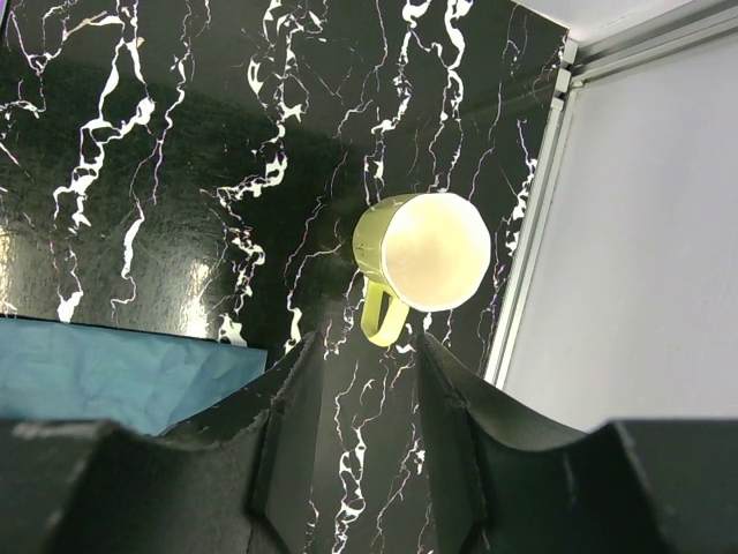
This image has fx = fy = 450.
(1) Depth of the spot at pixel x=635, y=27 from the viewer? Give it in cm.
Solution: Estimated at 41.1 cm.
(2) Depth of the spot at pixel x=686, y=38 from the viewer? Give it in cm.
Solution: Estimated at 37.0 cm.
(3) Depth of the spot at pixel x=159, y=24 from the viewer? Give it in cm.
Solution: Estimated at 33.6 cm.
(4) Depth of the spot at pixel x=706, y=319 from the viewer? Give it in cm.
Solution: Estimated at 33.5 cm.
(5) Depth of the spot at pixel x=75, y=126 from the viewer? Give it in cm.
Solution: Estimated at 33.1 cm.
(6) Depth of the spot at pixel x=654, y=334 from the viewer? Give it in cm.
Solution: Estimated at 37.2 cm.
